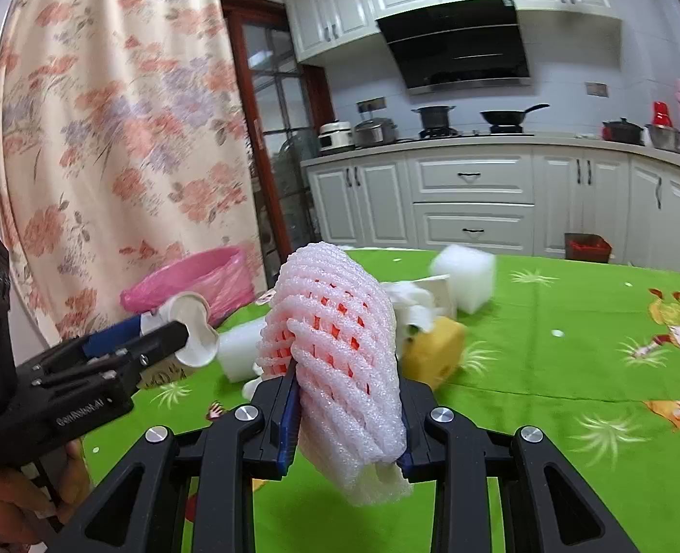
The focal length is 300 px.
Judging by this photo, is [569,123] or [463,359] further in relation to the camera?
[569,123]

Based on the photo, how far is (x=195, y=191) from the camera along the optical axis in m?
0.674

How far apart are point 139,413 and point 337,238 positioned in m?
1.994

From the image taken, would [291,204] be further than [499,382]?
Yes

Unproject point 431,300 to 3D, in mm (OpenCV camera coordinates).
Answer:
(73, 19, 231)

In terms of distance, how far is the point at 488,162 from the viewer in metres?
1.385

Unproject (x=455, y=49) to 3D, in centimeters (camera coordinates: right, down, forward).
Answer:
(73.1, -146.0, 139.4)

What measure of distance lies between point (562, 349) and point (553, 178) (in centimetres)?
144.1

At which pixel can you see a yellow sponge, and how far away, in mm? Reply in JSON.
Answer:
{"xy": [433, 352], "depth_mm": 212}

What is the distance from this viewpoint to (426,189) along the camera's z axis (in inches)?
65.39

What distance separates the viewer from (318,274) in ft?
0.390

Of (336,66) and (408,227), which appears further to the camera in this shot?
(336,66)

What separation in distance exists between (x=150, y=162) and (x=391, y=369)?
706mm

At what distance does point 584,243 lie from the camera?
1.162 meters

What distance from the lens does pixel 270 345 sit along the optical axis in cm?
11.6

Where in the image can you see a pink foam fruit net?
(340, 352)

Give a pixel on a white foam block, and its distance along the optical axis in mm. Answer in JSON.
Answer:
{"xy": [466, 275], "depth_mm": 308}

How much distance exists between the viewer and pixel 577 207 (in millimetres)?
1178

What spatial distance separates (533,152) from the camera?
120.8cm
